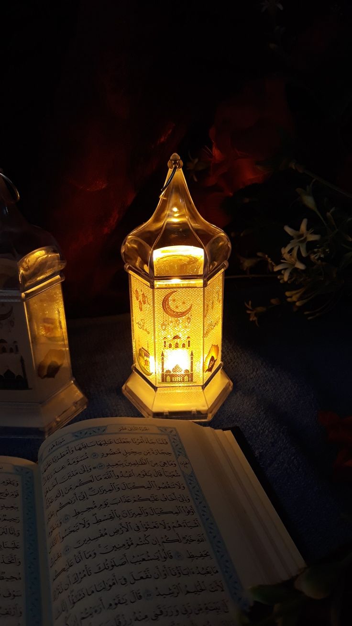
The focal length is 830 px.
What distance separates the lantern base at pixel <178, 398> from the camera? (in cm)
49.0 cm.

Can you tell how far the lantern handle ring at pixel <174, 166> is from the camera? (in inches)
Depth: 17.6 in.

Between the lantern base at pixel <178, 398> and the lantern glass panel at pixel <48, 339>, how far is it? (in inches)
The distance is about 3.3 in.

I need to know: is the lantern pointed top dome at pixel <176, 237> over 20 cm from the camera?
yes

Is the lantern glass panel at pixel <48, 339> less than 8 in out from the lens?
no

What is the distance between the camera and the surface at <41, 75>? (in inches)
19.6 in or so.

